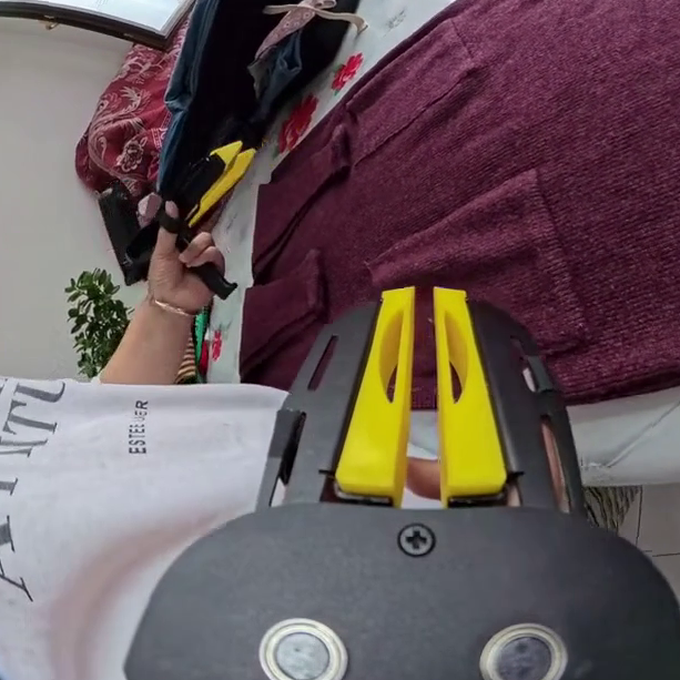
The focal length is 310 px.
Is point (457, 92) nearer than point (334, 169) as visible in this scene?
Yes

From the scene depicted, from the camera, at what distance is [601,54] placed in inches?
4.63

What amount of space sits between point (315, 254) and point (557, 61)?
358 millimetres

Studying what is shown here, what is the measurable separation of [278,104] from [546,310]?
74.4cm

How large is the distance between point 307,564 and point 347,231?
0.36 meters

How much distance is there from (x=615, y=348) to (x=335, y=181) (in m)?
0.39

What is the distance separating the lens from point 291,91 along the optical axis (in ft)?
1.81

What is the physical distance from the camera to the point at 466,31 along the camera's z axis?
0.717ft

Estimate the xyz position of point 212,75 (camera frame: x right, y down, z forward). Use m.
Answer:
(-0.298, -0.518, 0.474)

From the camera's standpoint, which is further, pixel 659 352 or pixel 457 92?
pixel 457 92

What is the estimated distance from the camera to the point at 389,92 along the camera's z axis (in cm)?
31.6

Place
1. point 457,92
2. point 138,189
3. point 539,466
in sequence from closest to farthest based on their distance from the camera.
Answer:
point 539,466
point 457,92
point 138,189

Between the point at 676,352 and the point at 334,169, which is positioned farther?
the point at 334,169

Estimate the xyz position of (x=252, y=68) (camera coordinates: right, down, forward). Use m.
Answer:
(-0.202, -0.507, 0.451)

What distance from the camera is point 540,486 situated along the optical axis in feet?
0.18

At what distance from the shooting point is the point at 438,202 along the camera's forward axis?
261mm

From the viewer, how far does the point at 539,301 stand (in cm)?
18.2

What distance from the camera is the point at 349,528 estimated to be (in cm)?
5.2

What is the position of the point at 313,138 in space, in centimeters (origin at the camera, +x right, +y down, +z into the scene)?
(-6.0, -33.9, 46.3)

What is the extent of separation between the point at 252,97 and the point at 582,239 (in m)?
0.69

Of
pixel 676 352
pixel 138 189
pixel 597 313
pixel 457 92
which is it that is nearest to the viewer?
pixel 676 352

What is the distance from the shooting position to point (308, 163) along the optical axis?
453 millimetres
